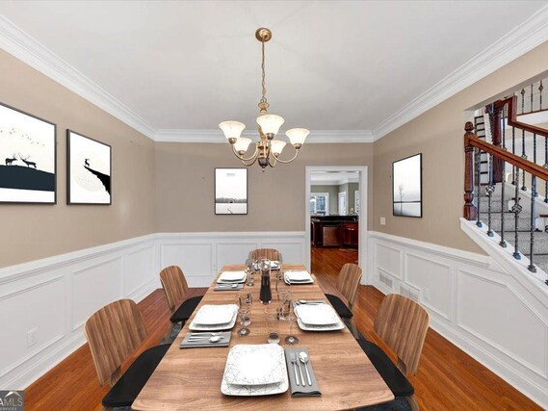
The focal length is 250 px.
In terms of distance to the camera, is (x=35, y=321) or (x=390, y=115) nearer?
(x=35, y=321)

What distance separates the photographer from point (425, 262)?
10.1 feet

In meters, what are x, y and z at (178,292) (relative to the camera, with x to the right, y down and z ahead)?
(-0.90, 0.82, 2.35)

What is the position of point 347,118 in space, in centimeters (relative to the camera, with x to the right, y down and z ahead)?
(110, -130, 379)

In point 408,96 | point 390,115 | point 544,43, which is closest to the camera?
point 544,43

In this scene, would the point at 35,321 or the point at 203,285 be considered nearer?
the point at 35,321

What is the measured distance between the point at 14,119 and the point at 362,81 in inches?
120

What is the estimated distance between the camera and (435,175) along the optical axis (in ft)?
9.61

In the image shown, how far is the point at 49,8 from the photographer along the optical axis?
1.63 metres

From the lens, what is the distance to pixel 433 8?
1.67 m

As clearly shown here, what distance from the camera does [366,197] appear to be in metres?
4.52

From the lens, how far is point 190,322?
4.78ft

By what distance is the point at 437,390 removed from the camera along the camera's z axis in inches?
77.4

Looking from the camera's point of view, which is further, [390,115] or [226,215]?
[226,215]

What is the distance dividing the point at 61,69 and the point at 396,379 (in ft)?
11.6

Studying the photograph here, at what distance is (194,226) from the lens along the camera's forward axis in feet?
14.4

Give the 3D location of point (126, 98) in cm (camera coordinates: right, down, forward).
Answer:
(-179, -130, 302)

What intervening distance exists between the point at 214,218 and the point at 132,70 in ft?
8.38

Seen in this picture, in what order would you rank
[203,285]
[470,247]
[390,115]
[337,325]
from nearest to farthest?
[337,325] → [470,247] → [390,115] → [203,285]

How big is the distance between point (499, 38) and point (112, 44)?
3069mm

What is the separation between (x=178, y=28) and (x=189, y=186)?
284 cm

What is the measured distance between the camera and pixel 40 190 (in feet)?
6.83

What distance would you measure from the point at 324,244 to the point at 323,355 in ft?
24.5
